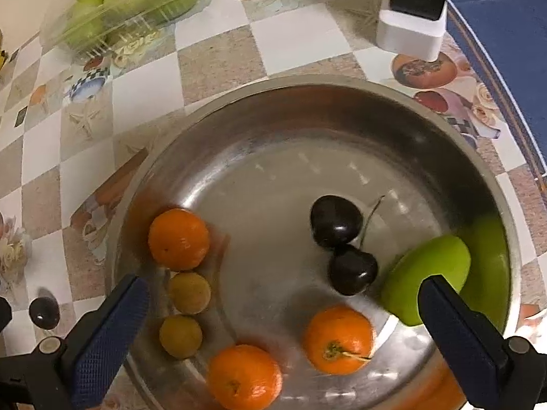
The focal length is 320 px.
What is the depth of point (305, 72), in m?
0.22
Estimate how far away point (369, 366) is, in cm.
16.0
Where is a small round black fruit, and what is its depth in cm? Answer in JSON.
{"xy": [336, 219], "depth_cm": 16.3}
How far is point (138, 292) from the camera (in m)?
0.10
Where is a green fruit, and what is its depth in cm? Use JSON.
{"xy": [445, 256], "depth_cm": 14.2}
